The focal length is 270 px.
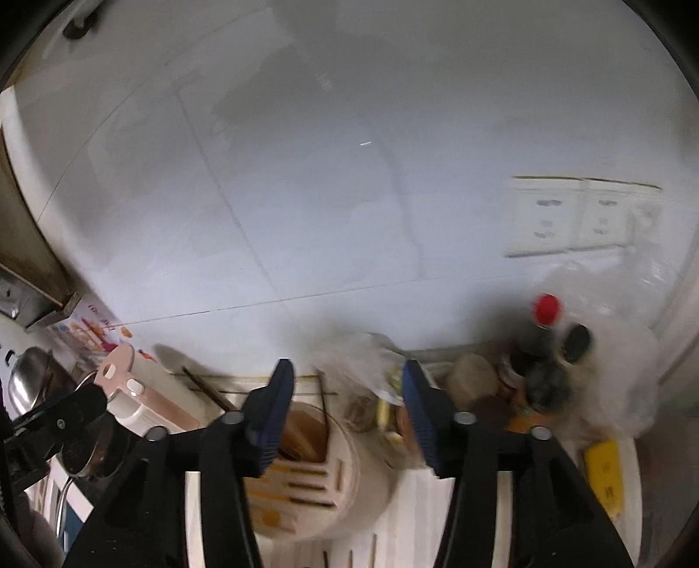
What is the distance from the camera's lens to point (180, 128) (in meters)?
0.18

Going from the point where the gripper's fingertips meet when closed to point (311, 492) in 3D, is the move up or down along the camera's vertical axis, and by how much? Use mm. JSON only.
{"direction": "down", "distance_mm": 134}

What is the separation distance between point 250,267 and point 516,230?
0.983 ft

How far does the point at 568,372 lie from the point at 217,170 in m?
0.41

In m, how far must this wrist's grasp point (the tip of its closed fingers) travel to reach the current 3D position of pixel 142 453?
0.10

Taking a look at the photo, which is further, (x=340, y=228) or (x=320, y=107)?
(x=340, y=228)

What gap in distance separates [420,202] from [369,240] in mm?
64

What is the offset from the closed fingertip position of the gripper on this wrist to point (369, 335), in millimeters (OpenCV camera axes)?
(26, 17, 236)

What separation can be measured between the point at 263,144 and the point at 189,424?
18.29 inches

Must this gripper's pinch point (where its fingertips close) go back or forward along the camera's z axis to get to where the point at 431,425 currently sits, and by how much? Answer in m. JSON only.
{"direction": "back", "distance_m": 0.053}

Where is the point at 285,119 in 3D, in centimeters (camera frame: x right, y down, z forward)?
(-5.4, -14.7, 18.4)

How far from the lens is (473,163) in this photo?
19.7cm

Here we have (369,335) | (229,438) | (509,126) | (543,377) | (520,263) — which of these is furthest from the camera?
(369,335)

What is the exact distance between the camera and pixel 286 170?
0.22 m

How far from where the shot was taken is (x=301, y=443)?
235mm

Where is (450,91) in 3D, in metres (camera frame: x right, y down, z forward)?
(0.079, -0.160, 0.155)

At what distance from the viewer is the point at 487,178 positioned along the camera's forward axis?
0.20 metres

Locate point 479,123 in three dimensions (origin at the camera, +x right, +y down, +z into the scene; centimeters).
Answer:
(10.7, -14.3, 17.0)

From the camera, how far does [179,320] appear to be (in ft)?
1.28

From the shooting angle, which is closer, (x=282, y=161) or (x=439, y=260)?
(x=282, y=161)

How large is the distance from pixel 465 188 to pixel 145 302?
49.5 cm

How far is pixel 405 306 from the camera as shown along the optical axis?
330 mm

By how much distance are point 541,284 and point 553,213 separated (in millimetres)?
104

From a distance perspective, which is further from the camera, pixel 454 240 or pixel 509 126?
pixel 454 240

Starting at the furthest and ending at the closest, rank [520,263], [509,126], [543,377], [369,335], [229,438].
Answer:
[369,335]
[520,263]
[543,377]
[509,126]
[229,438]

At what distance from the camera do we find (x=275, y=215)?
0.25m

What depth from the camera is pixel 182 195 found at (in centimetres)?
23.5
